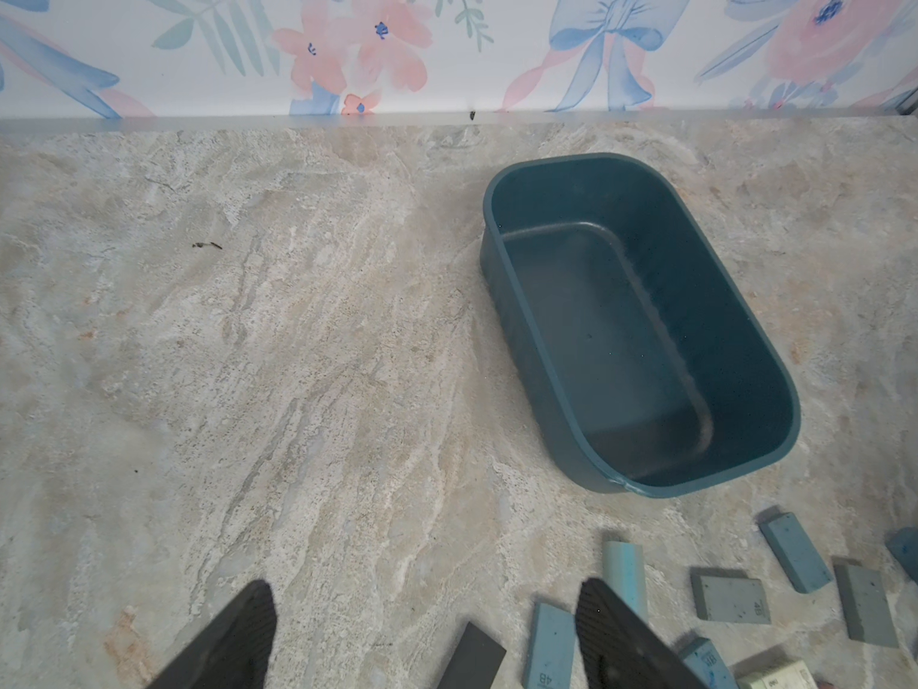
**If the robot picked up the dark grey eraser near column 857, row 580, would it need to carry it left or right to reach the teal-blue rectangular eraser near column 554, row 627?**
left

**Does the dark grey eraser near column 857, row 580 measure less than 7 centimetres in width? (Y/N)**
Y.

